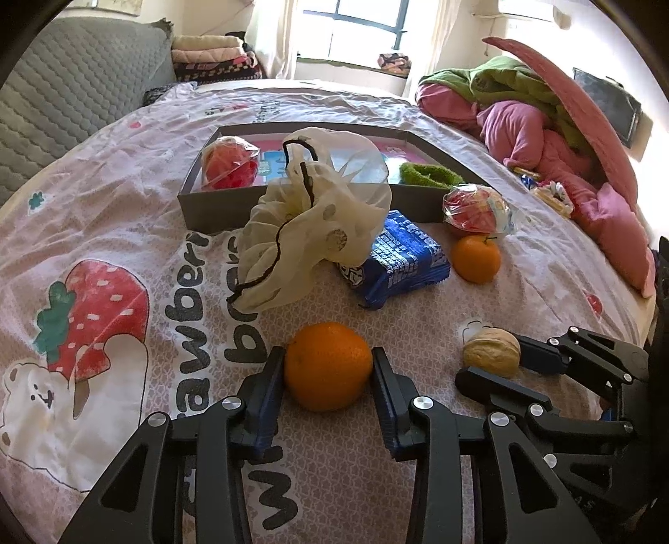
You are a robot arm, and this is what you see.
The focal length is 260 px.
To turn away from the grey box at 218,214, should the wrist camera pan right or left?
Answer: right
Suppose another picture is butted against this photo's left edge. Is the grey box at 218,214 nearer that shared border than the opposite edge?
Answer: yes
